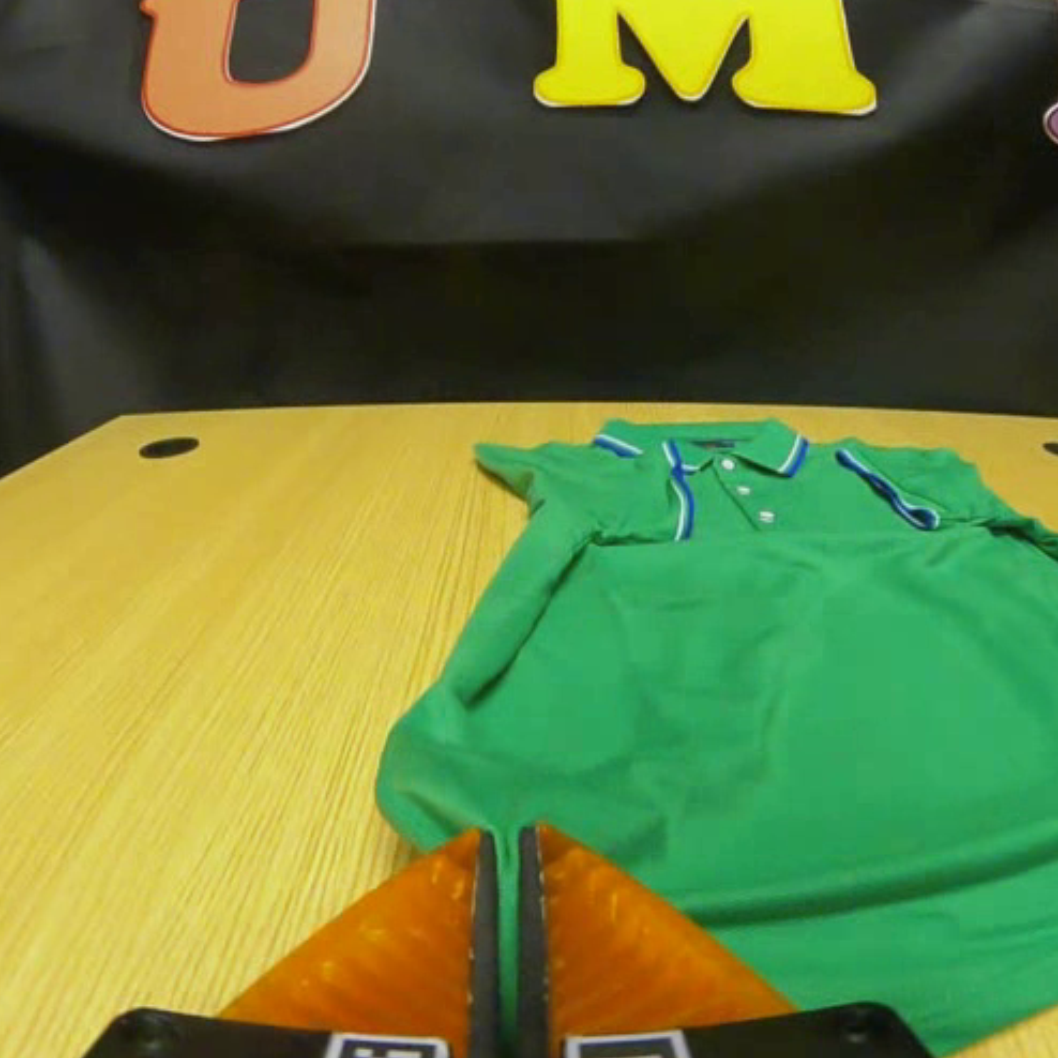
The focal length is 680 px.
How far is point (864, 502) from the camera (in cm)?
38.3
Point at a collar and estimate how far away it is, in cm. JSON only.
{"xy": [765, 446], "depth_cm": 45.0}
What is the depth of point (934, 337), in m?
0.589
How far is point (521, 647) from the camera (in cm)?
26.9
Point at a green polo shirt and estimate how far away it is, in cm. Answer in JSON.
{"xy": [804, 682], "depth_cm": 24.0}
